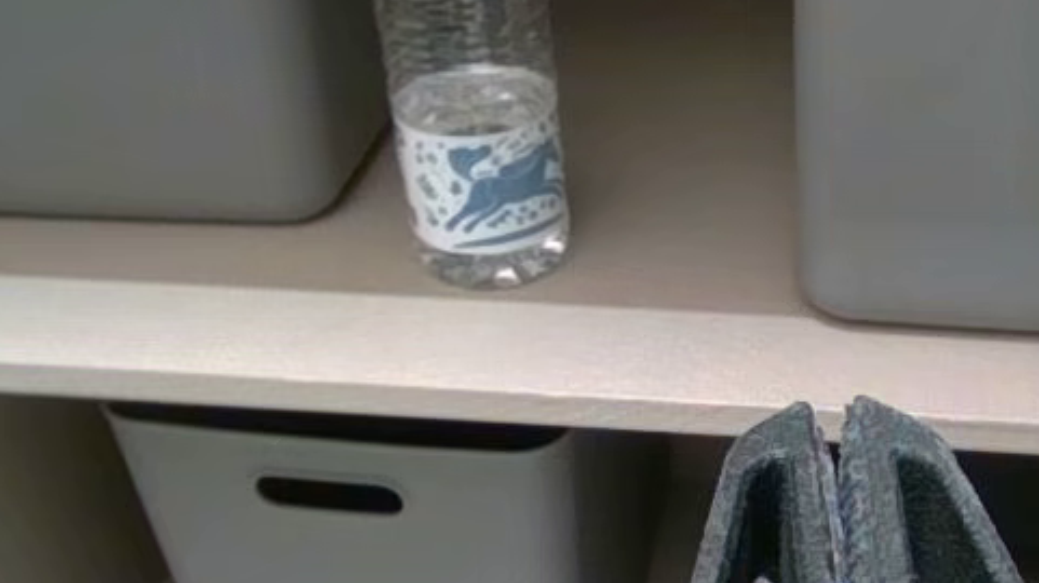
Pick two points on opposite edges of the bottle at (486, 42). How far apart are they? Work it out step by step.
Real span: about 6.6 cm
Edges: (386, 58), (548, 33)
Span in pixels = sqrt((548 - 386)^2 + (58 - 33)^2) = 164 px
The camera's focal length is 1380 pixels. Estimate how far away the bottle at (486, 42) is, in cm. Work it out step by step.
Depth = focal length * real span / span in pixels = 1380 * 6.6 / 164 = 55.5 cm
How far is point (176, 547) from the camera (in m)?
0.76
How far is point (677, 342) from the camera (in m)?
0.58
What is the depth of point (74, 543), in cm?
90.4
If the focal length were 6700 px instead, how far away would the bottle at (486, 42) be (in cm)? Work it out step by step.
Depth = focal length * real span / span in pixels = 6700 * 6.6 / 164 = 269.6 cm
